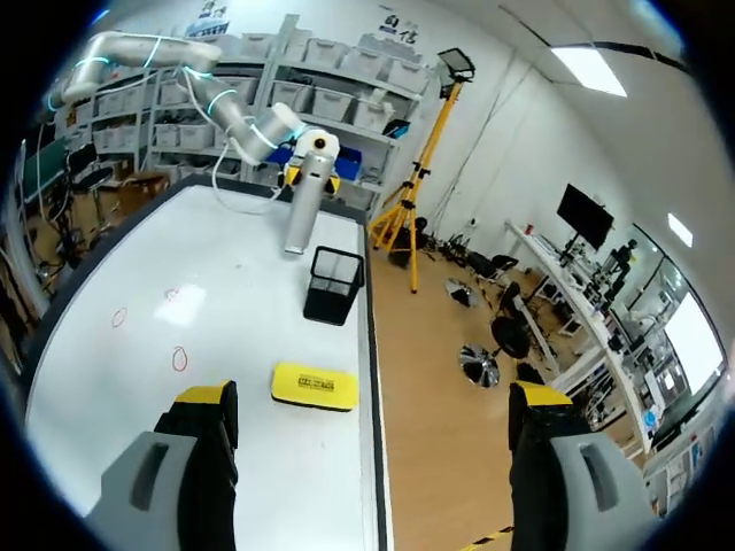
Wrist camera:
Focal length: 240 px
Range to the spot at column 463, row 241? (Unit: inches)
114.0 in
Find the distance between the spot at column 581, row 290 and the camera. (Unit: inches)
55.2 in
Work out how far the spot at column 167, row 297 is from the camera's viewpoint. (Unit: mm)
294 mm
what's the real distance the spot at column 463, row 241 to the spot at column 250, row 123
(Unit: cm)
283.9 cm
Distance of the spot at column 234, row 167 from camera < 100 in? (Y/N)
Y
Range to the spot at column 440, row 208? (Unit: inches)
102.3 in
